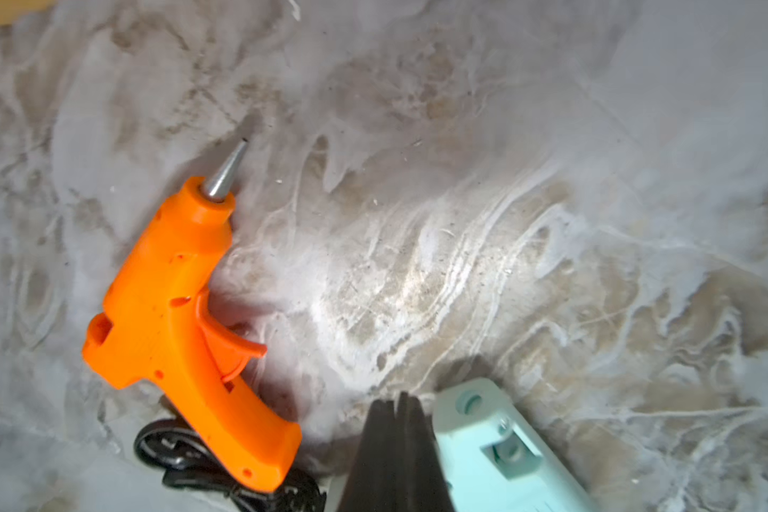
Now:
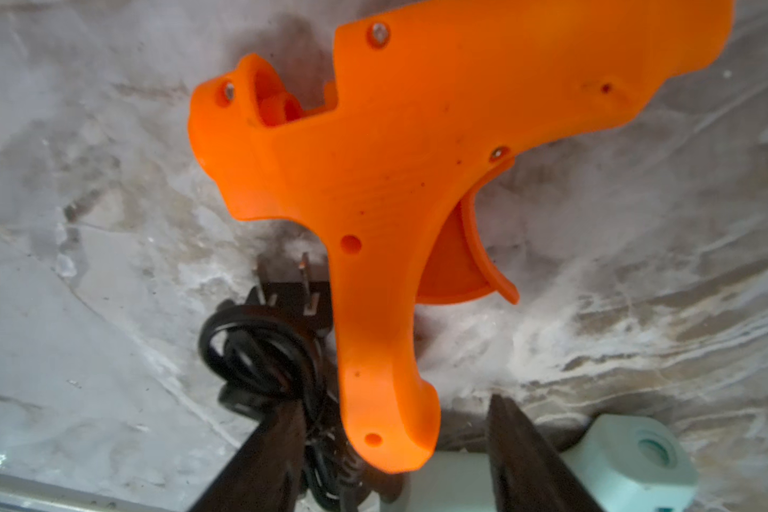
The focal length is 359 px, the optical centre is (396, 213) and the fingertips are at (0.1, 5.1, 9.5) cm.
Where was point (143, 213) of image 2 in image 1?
[123, 402]
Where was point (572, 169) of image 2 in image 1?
[262, 264]
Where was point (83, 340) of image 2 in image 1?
[146, 486]
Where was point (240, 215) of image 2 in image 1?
[120, 386]
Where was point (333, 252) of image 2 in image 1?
[157, 382]
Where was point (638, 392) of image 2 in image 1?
[442, 357]
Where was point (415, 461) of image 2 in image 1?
[276, 477]
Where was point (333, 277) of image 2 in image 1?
[166, 393]
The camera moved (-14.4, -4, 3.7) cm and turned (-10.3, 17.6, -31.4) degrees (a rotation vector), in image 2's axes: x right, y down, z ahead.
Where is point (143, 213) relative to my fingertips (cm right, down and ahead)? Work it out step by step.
Match in image 1: (123, 402)
Lens distortion: small
Without the rotation = (123, 402) rotated by (10.3, -17.6, 31.4) degrees = (-162, 128)
Shift in x = -162 − 143 = -305 px
Pixels from centre = -162 − 396 = -558 px
Depth = (focal length × move right − pixels from centre × move ahead) / shift = (359 × (-14.4) − (-558) × 3.7) / (-305) = (-5169.6 − (-2064.6)) / (-305) = -3105 / (-305) = 10.2 cm
Right of the camera = (x − centre x) × depth / focal length = (143 − 396) × 10.2 / 359 = -7.2 cm
Down from the camera = (y − centre y) × depth / focal length = (213 − 213) × 10.2 / 359 = 0.0 cm
Offset = (right, down, depth) − fingertips = (-7.2, 0.0, 10.2) − (0.1, 5.1, 9.5) = (-7.3, -5.1, 0.7) cm
Between the fingers? no
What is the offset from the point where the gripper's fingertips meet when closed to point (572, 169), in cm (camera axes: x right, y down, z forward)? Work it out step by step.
Match in image 1: (262, 264)
Lens distortion: small
Without the rotation = (262, 264) rotated by (10.3, -17.6, 31.4) degrees = (128, 79)
Shift in x = 128 − 572 = -444 px
Pixels from centre = 128 − 396 = -268 px
Depth = (focal length × move right − pixels from centre × move ahead) / shift = (359 × (-14.4) − (-268) × 3.7) / (-444) = (-5169.6 − (-991.6)) / (-444) = -4178 / (-444) = 9.4 cm
Right of the camera = (x − centre x) × depth / focal length = (572 − 396) × 9.4 / 359 = 4.6 cm
Down from the camera = (y − centre y) × depth / focal length = (169 − 213) × 9.4 / 359 = -1.2 cm
Offset = (right, down, depth) − fingertips = (4.6, -1.2, 9.4) − (0.1, 5.1, 9.5) = (4.5, -6.3, -0.1) cm
Between the fingers? no
